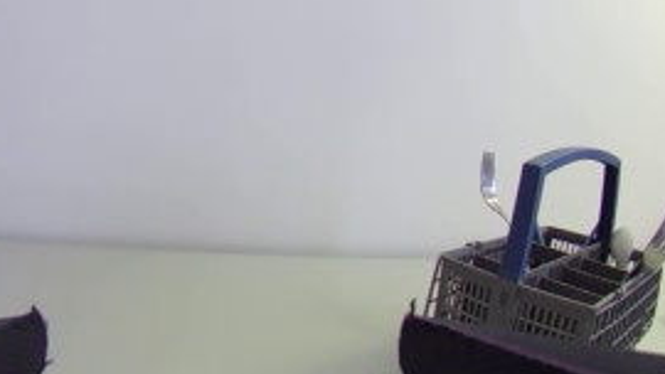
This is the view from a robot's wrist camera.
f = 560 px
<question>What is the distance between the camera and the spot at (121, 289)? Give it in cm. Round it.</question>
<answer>Roughly 62 cm</answer>
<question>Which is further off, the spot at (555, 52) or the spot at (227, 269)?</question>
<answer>The spot at (555, 52)</answer>
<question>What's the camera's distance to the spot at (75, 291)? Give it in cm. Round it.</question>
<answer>Roughly 59 cm</answer>
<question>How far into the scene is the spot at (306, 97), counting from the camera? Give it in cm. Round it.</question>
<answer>Roughly 79 cm</answer>
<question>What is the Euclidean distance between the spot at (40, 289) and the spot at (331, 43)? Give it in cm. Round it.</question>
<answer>Roughly 51 cm</answer>
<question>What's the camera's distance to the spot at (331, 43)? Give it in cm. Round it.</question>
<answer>Roughly 78 cm</answer>
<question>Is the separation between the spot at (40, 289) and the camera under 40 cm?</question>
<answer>No</answer>
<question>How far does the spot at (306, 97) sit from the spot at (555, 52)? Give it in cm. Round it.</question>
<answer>Roughly 43 cm</answer>
